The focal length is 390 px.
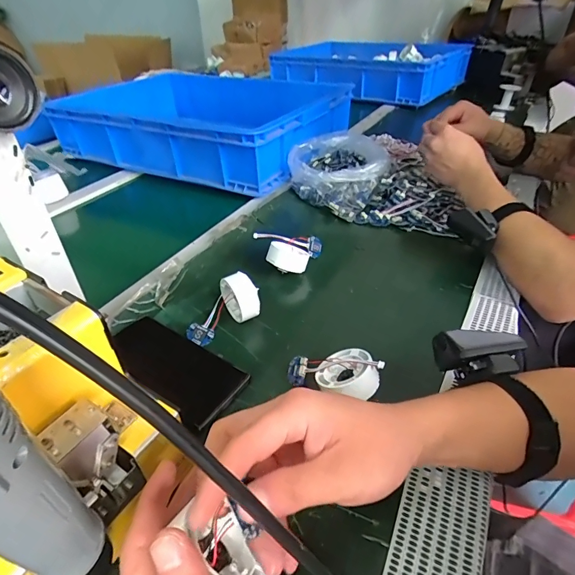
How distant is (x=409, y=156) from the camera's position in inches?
33.11

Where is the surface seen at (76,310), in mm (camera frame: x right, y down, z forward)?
(-137, 15, 252)

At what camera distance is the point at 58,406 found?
0.24 metres

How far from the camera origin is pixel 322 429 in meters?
0.21

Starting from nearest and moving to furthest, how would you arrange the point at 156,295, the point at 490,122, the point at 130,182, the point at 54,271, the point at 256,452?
the point at 256,452 < the point at 54,271 < the point at 156,295 < the point at 490,122 < the point at 130,182

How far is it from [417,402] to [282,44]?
2259 millimetres

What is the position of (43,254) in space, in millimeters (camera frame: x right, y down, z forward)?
(-222, -30, 352)

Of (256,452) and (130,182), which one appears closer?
(256,452)

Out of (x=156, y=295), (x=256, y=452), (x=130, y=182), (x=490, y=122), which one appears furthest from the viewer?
(x=130, y=182)

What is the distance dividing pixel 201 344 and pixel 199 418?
9.4 cm

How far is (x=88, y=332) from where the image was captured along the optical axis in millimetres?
247

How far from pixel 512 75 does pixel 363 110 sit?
435 mm

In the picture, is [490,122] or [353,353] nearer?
[353,353]

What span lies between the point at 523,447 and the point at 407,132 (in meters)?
0.97

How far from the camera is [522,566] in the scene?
40.2cm

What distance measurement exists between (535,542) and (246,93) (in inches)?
41.47

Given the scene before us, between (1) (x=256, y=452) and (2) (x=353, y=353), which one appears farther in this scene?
(2) (x=353, y=353)

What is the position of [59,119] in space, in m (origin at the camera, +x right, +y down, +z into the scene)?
(-0.500, -0.369, 0.848)

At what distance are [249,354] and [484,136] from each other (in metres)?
0.60

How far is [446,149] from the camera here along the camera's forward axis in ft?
1.86

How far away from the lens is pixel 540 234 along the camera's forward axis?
1.459ft

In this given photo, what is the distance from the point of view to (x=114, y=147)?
32.06 inches

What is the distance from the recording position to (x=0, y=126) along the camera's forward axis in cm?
26.9
